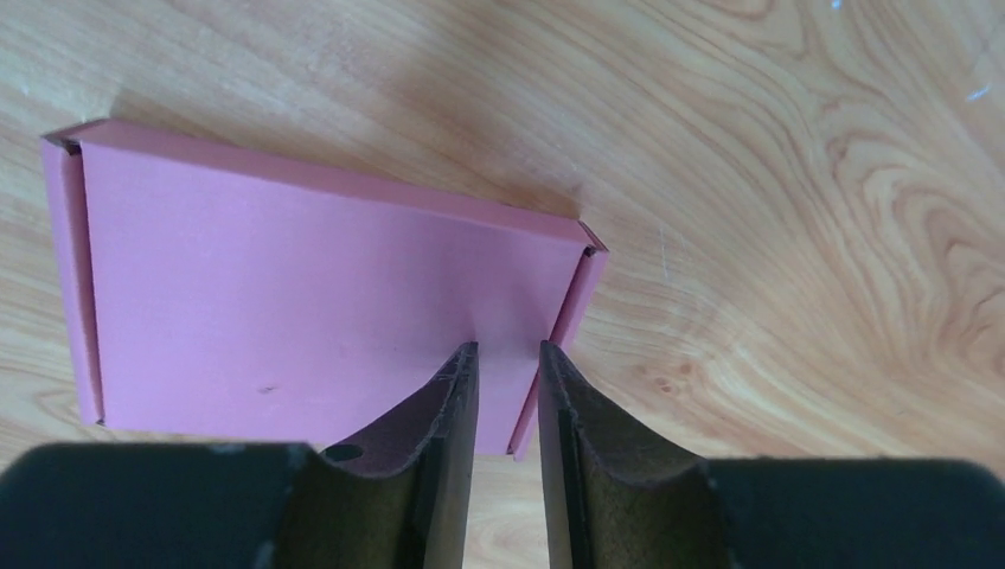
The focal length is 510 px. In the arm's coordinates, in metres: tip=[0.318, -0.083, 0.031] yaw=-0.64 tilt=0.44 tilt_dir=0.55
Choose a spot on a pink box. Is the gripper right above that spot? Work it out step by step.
Pink box: at (281, 283)
Spot straight below the gripper: (505, 342)
Error right in the picture ≈ -0.060 m
Error up in the picture ≈ 0.023 m
Picture right, in the arm's axes = (cos(yaw), sin(yaw)) = (cos(-0.64), sin(-0.64)) = (0.802, -0.597)
Picture up, in the arm's axes = (-sin(yaw), cos(yaw)) = (0.597, 0.802)
Move = error right × picture right + error up × picture up = -0.060 × (0.802, -0.597) + 0.023 × (0.597, 0.802) = (-0.034, 0.054) m
Goal = tip + move = (0.318, -0.083) + (-0.034, 0.054) = (0.284, -0.029) m
Length of the move = √((-0.034)² + 0.054²) = 0.064 m
Lined up (within 0.02 m)? 0.064 ≥ 0.02, so no
